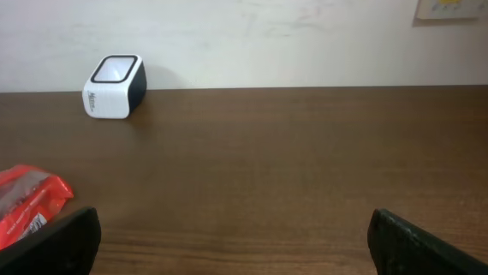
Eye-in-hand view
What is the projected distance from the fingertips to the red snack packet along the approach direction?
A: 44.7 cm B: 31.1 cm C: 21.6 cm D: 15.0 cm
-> D
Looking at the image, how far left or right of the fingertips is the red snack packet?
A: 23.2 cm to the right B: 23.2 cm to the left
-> B
